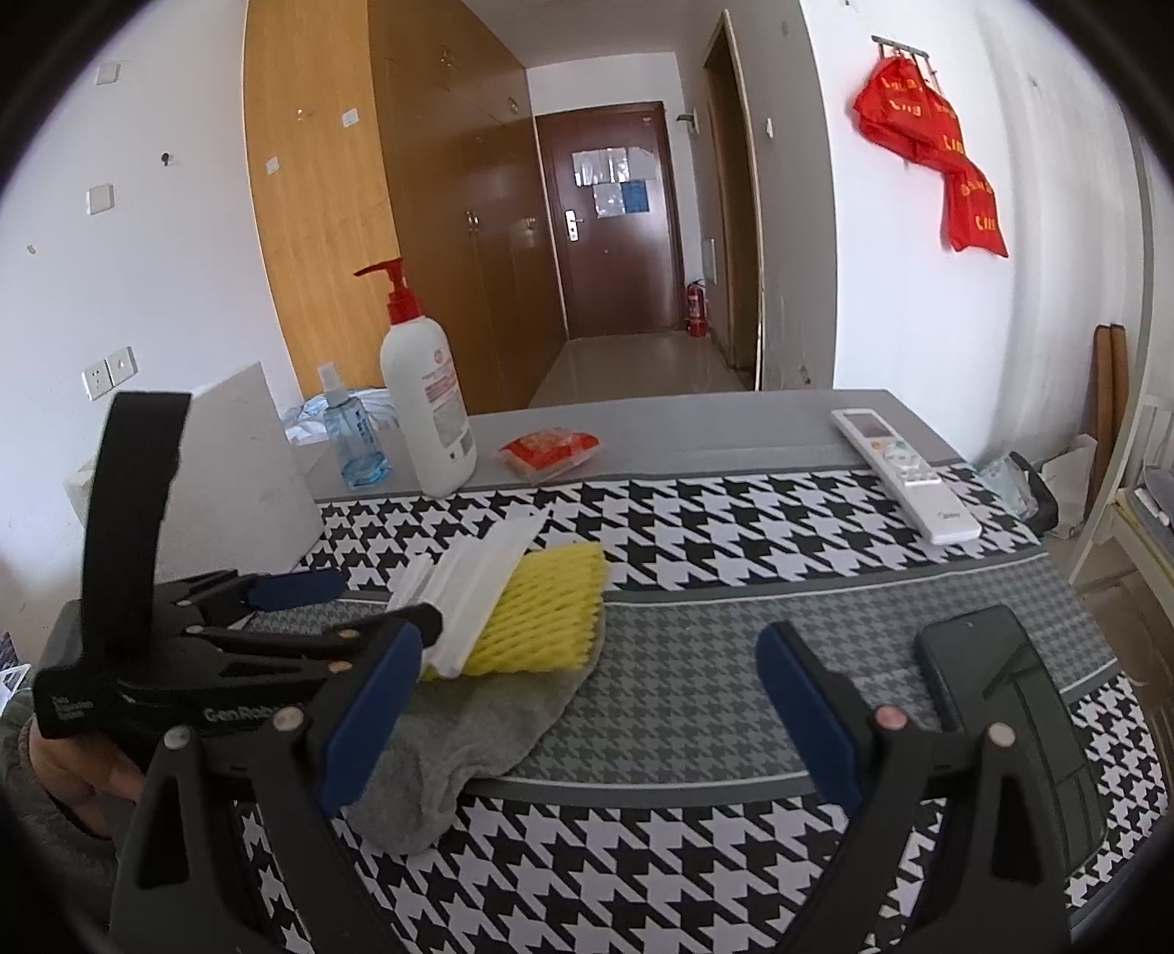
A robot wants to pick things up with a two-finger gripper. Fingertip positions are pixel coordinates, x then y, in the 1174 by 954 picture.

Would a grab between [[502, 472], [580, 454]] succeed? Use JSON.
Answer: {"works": false, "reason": "finger_hits_object"}

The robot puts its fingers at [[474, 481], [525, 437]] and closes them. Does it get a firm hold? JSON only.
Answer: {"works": false, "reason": "off_balance"}

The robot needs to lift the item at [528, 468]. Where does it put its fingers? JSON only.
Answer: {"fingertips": [[514, 476], [612, 451]]}

